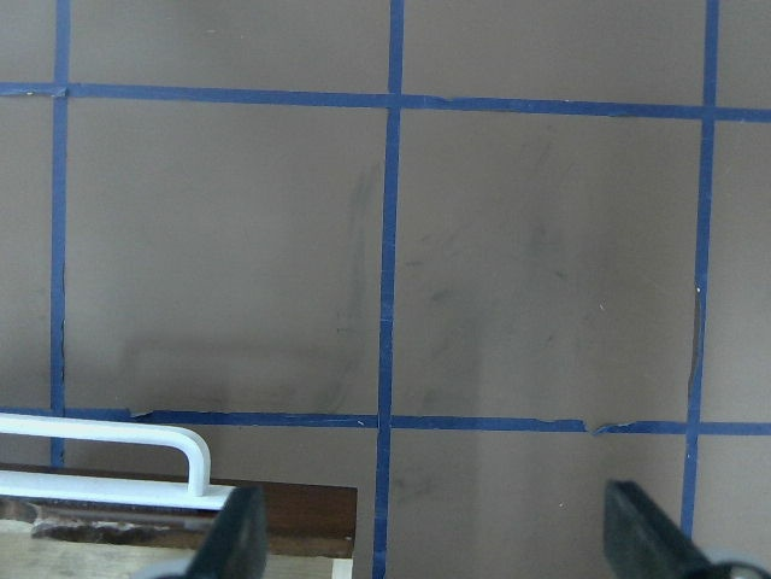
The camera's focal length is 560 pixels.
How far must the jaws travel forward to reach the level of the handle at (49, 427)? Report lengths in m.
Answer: About 0.108 meters along the axis.
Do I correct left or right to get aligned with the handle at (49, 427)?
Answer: Easy: left.
